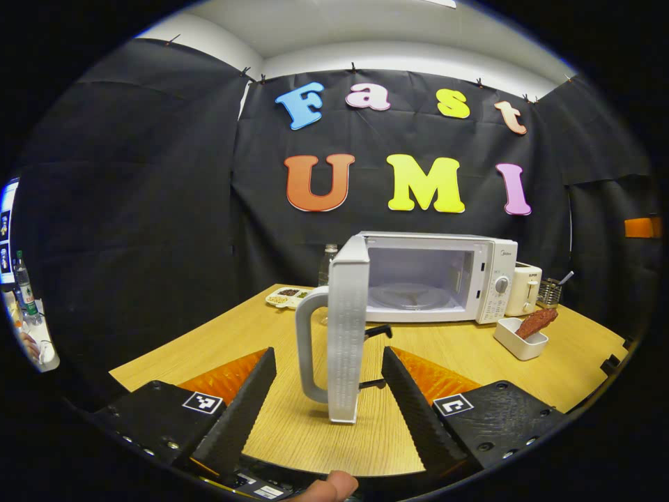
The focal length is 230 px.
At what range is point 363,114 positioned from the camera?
873 millimetres

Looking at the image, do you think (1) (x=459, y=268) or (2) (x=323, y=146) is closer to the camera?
(1) (x=459, y=268)

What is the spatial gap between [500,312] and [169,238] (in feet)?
3.500

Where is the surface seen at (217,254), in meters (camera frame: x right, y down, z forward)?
(-0.490, 0.013, 0.838)

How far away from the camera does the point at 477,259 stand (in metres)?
0.438

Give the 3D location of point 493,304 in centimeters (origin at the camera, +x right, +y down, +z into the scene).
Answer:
(39.1, 14.7, 43.1)

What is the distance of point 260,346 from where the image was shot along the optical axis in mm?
394

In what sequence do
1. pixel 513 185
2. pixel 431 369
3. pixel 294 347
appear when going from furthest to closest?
pixel 513 185, pixel 294 347, pixel 431 369

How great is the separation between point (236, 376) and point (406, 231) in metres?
0.889

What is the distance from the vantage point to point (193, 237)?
73.6 centimetres

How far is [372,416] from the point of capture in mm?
210

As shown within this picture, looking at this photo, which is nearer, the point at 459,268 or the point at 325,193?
the point at 459,268

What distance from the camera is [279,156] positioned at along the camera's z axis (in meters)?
0.906

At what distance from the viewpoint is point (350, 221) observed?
35.91 inches

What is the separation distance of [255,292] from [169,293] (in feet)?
1.315

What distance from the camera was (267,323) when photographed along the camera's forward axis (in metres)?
0.506

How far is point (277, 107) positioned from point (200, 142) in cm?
45.4

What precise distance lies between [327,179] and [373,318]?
67.3cm

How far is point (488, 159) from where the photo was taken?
0.783 metres

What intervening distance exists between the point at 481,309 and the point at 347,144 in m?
0.889

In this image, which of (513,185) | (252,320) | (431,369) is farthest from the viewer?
(513,185)

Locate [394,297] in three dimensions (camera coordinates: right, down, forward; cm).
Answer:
(17.0, 14.8, 59.7)

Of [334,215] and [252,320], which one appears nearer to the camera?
[252,320]
